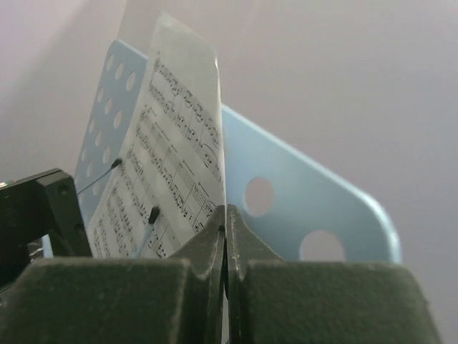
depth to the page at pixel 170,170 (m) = 0.202
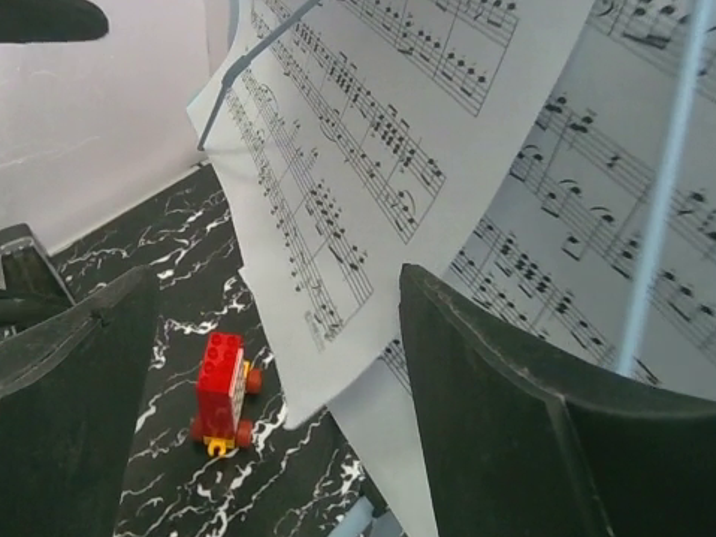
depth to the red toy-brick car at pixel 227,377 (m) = 0.554
